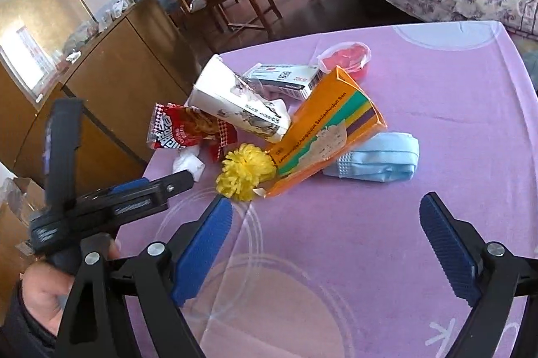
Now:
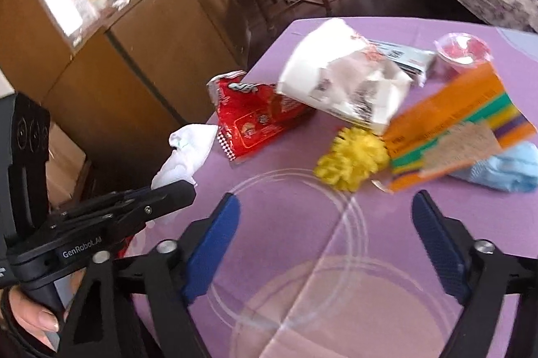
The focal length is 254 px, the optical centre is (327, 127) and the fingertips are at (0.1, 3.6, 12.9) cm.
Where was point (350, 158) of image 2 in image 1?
[236, 175]
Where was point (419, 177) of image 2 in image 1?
[286, 181]
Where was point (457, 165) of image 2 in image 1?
[312, 165]
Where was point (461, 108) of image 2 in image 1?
[322, 114]
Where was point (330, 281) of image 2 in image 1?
[238, 276]
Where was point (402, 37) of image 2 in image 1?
[303, 54]
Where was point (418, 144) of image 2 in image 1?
[295, 151]
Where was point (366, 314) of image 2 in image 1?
[268, 302]
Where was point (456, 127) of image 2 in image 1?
[322, 131]
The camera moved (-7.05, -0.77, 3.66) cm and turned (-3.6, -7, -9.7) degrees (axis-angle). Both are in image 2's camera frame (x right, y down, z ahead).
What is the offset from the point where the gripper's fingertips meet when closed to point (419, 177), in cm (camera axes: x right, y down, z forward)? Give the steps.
Match in image 1: (286, 181)
Lens distortion: too large to triangulate
Estimated depth ≈ 15.0 cm
Right of the camera ≈ 5.8 cm
Down from the camera ≈ 3.2 cm
From the fingertips = (right, down, depth) - fingertips = (5.8, 3.2, 15.0) - (0.1, 3.6, 12.9) = (5.7, -0.4, 2.1) cm
Between the fingers? no
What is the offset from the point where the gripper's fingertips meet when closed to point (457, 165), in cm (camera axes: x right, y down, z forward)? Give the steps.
Match in image 1: (312, 165)
Lens distortion: too large to triangulate
Estimated depth ≈ 13.6 cm
Right of the camera ≈ 7.8 cm
Down from the camera ≈ 2.2 cm
From the fingertips = (right, down, depth) - fingertips = (7.8, 2.2, 13.6) - (0.1, 3.6, 12.9) = (7.7, -1.4, 0.7) cm
Between the fingers? no
